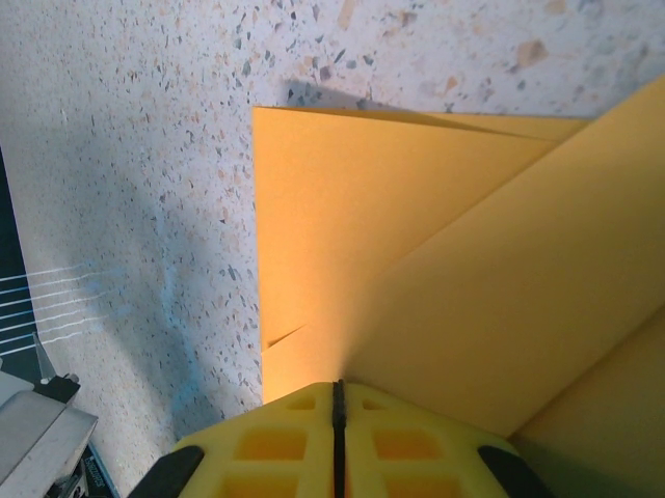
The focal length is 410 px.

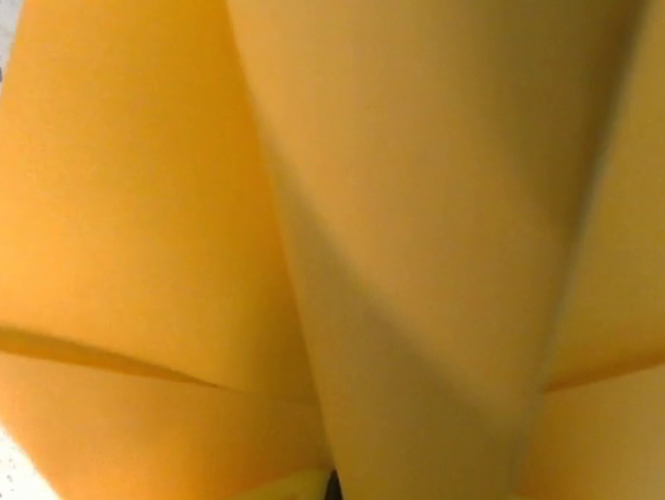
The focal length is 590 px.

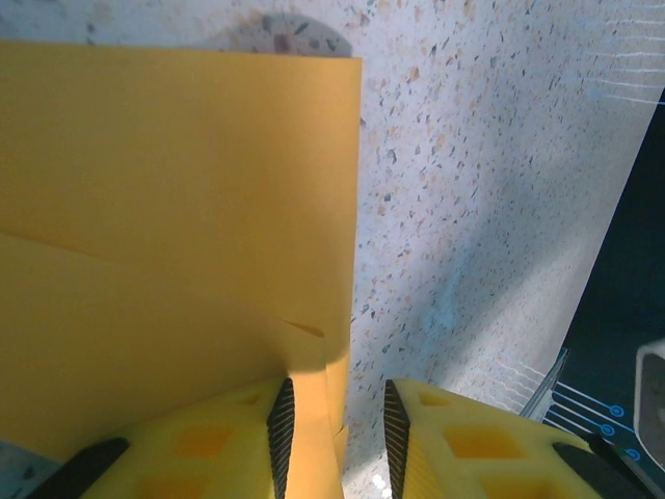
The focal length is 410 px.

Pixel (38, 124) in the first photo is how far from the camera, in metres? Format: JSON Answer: {"result_m": 0.300}
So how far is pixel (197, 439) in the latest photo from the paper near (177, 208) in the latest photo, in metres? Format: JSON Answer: {"result_m": 0.037}
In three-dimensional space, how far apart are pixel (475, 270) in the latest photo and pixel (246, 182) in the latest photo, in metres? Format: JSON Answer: {"result_m": 0.133}
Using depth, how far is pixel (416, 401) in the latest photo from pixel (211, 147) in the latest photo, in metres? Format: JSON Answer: {"result_m": 0.057}
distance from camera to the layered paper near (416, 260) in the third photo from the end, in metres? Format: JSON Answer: {"result_m": 0.070}
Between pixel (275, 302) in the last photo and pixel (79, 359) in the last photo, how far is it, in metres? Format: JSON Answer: {"result_m": 0.035}
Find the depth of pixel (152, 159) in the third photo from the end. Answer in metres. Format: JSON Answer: {"result_m": 0.155}
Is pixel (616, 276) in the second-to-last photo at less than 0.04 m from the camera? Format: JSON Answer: {"result": false}
